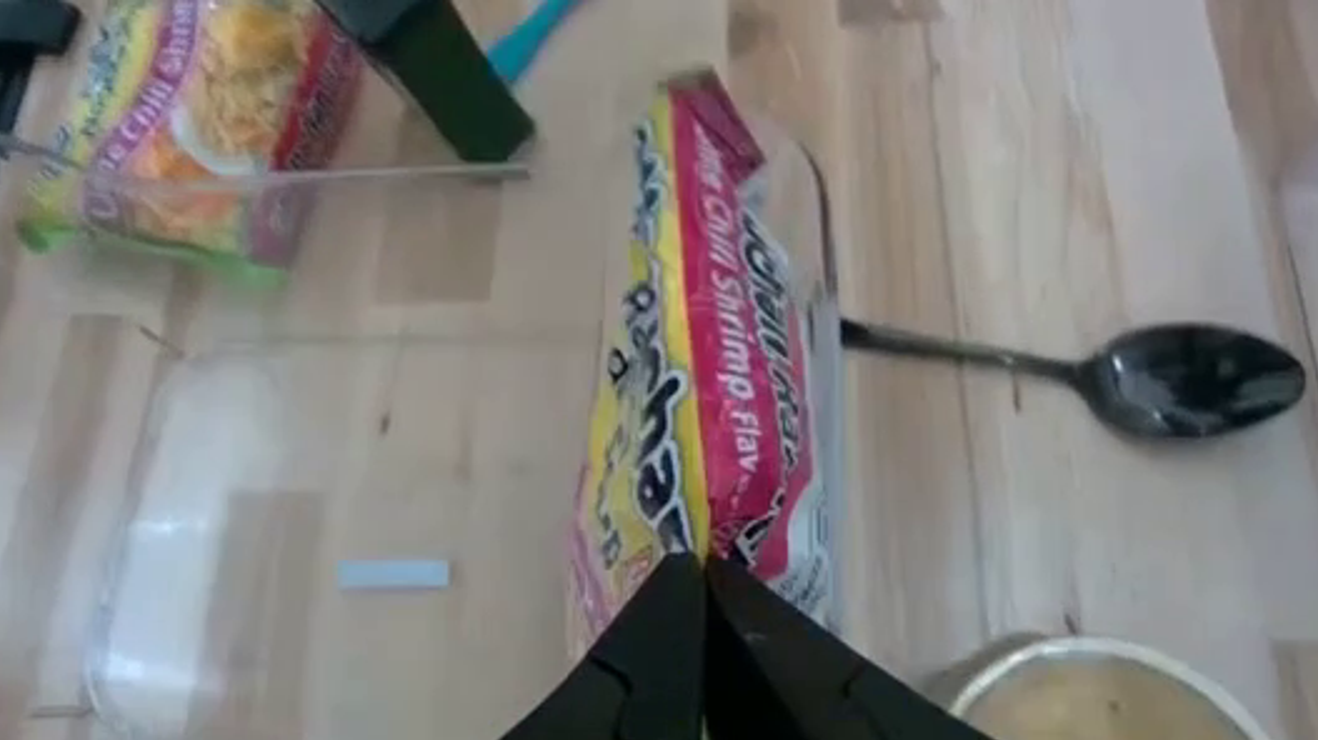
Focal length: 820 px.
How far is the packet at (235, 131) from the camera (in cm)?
30.3
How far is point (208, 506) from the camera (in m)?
0.293
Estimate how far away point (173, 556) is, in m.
0.289
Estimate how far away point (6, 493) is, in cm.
30.8
